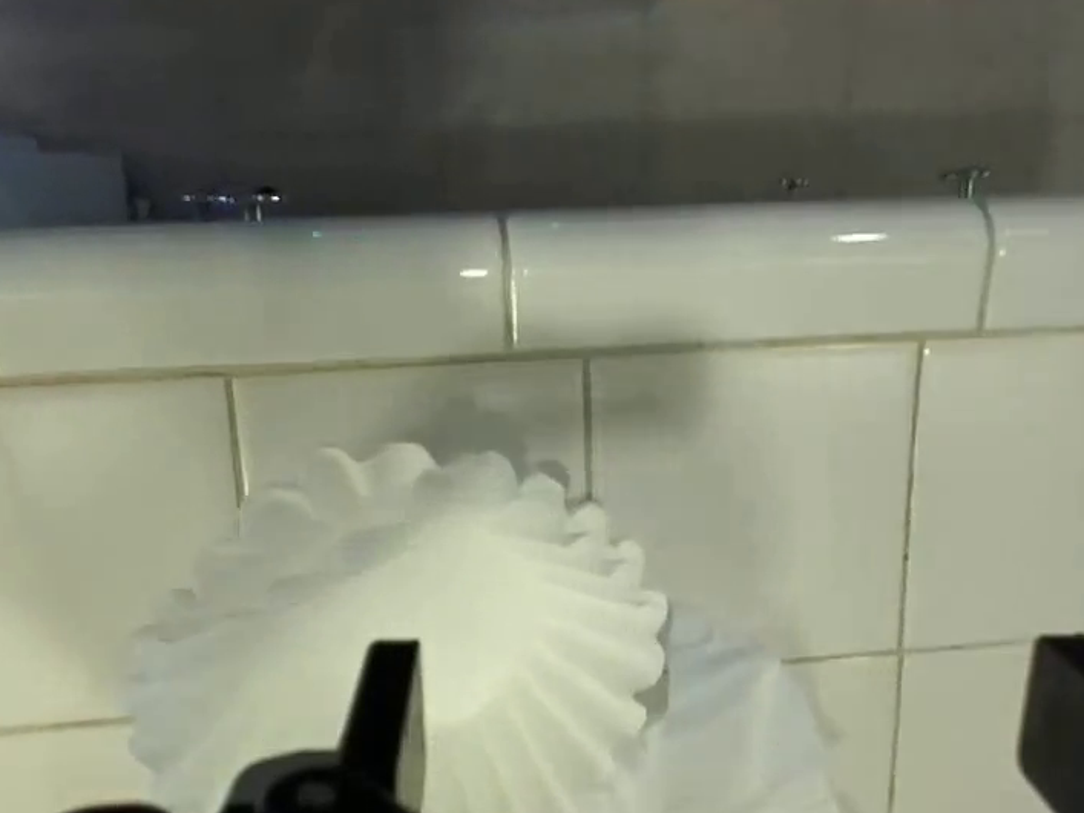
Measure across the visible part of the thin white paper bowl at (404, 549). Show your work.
Real size ≈ 14.6 cm
Edges: (150, 627), (663, 653)
Size in pixels = √((663 − 150)² + (653 − 627)²) = 514 px
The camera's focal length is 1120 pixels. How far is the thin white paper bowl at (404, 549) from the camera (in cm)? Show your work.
Depth = focal length × real size / size in pixels = 1120 × 14.6 / 514 = 31.8 cm
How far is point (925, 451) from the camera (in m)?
0.386
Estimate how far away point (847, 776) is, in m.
0.424
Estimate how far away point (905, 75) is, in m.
1.305
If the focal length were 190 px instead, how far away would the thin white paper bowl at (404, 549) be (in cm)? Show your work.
Depth = focal length × real size / size in pixels = 190 × 14.6 / 514 = 5.4 cm
